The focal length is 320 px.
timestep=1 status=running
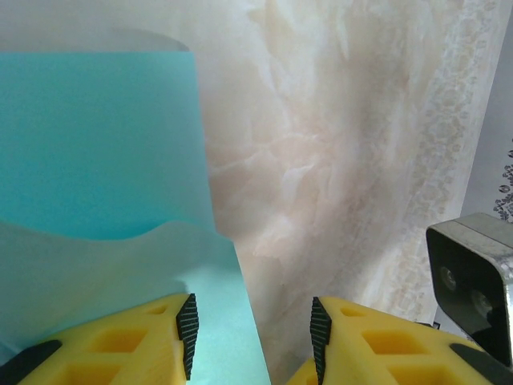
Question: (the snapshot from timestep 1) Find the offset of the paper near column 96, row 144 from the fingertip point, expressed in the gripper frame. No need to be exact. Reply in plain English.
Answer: Go 3 cm to the left, 5 cm up and 0 cm back.

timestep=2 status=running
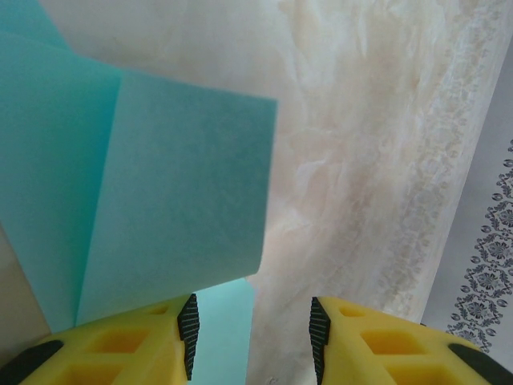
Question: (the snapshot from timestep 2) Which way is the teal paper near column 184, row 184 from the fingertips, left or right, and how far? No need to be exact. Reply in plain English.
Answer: 2 cm to the left or so.

